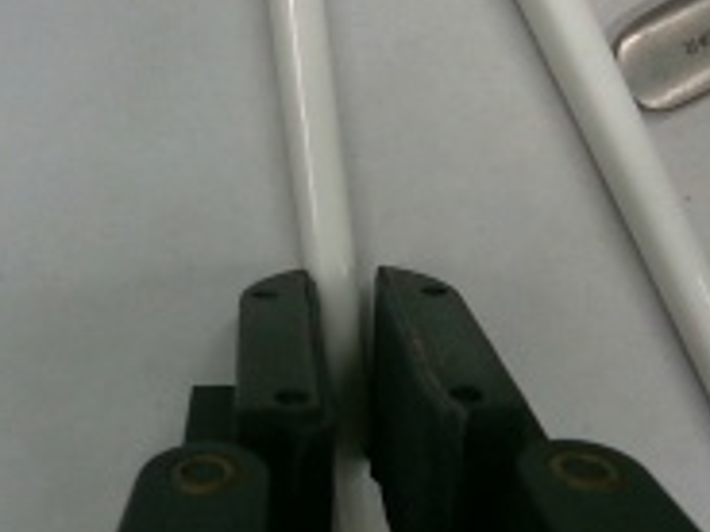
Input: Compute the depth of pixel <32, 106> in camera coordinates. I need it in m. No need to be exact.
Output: 0.10 m
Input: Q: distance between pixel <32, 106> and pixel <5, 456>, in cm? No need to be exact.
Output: 4 cm
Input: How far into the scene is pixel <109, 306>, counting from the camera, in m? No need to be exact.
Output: 0.10 m
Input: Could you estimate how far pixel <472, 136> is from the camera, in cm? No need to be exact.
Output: 11 cm
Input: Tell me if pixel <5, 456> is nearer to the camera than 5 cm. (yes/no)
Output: No
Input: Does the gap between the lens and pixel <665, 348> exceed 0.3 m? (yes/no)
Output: No
